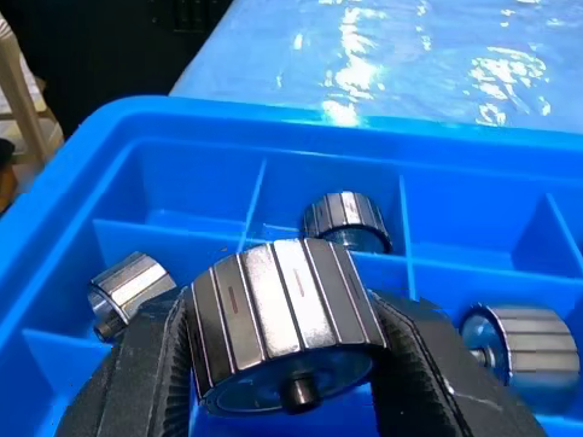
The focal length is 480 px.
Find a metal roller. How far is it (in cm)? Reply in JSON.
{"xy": [287, 334], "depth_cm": 7.7}
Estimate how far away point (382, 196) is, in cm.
18.3
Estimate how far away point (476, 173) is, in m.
0.17
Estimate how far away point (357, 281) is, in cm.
8.8
